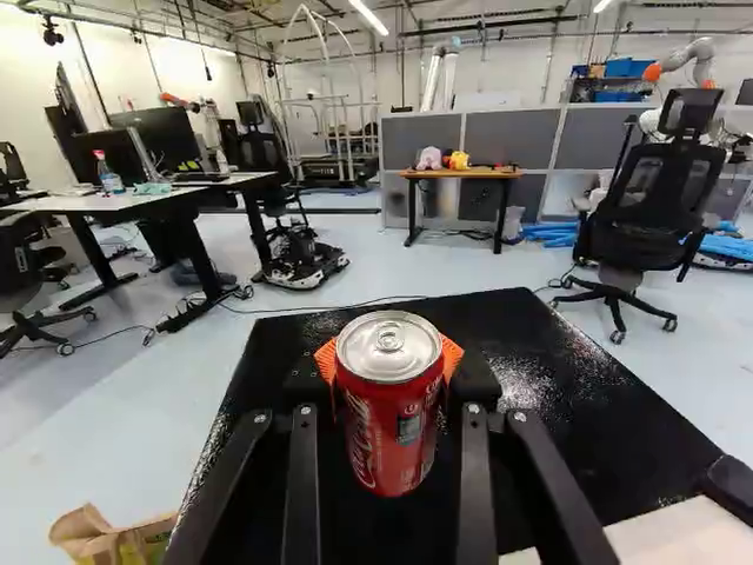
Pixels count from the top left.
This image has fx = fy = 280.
Let me know whether the red soda can exceeds 7 cm in width. Answer: No
Report the longest visible dimension of the red soda can. Answer: About 11.5 cm
Which of the small fridge and the red soda can is the camera farther from? Answer: The small fridge
